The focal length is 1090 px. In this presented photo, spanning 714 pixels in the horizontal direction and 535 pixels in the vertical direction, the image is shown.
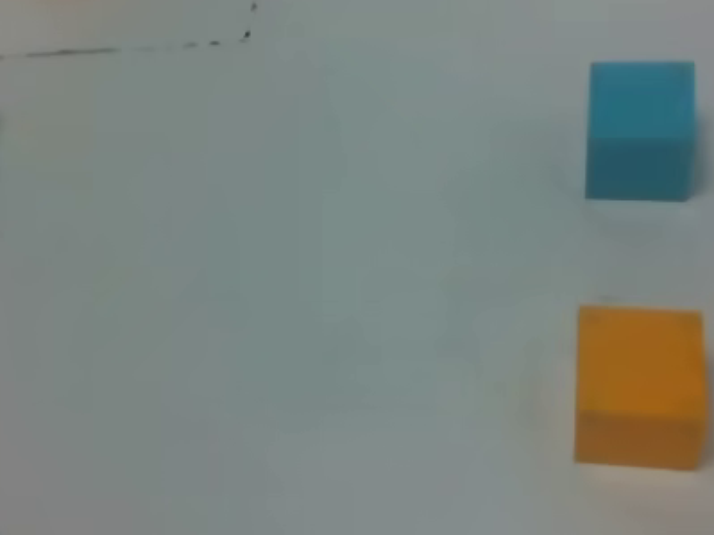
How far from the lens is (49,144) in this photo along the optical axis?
0.508 meters

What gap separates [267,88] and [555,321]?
7.27 inches

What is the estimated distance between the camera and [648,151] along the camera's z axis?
0.422 metres

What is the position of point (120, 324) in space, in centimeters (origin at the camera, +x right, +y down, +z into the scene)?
(-9.6, 2.3, 44.1)

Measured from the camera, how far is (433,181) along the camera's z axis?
46.5cm

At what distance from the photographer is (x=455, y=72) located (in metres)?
0.503

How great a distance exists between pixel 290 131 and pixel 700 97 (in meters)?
0.179

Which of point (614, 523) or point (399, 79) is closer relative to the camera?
point (614, 523)

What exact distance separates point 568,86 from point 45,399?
0.260 meters

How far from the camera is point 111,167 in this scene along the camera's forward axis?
0.495 m

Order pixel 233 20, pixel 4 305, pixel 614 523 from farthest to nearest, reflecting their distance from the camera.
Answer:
pixel 233 20 > pixel 4 305 > pixel 614 523

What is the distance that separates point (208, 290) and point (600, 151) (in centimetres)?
16.6

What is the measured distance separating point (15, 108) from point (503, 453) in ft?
0.970

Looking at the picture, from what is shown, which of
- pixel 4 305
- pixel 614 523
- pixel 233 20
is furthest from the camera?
pixel 233 20

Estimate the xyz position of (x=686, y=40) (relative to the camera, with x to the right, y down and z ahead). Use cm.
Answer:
(14.8, -10.2, 49.6)

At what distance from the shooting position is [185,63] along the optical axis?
530 millimetres

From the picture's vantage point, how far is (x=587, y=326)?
37.2 cm

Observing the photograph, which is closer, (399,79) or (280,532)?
(280,532)

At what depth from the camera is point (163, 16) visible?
1.815ft

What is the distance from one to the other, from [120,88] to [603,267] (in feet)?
0.813

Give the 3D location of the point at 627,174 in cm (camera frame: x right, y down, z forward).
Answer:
(10.7, -3.7, 43.4)

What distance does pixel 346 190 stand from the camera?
46.9cm

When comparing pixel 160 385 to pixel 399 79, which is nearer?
pixel 160 385
